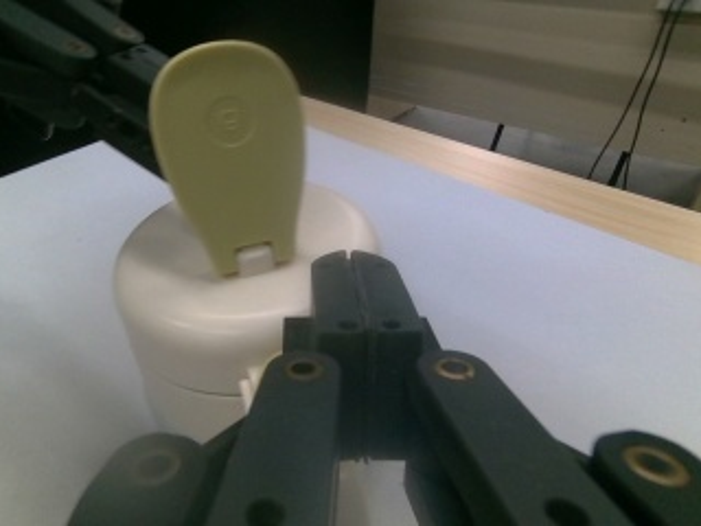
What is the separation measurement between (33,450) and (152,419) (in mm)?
53

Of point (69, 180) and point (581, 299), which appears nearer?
point (581, 299)

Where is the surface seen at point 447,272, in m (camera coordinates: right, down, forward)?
(0.059, 0.006, 0.299)

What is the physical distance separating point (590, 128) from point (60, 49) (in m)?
1.48

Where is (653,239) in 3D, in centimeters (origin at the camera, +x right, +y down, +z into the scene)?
(21.5, -1.6, 35.9)

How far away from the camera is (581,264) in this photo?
0.996 ft

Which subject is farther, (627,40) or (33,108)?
(627,40)

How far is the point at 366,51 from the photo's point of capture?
129.8cm

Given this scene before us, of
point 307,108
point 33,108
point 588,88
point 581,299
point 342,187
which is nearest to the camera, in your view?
point 33,108

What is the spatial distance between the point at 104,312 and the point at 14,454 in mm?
92

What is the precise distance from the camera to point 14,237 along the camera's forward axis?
33.5 cm

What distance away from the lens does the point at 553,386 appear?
0.766 feet

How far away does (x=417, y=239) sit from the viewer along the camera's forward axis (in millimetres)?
327

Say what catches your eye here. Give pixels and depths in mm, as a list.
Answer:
- jug (220, 301): 113 mm

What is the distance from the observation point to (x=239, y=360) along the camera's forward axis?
0.317ft

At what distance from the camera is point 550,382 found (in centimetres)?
23.6

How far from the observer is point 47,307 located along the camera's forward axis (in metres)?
0.28

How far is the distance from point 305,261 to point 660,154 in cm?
147.6
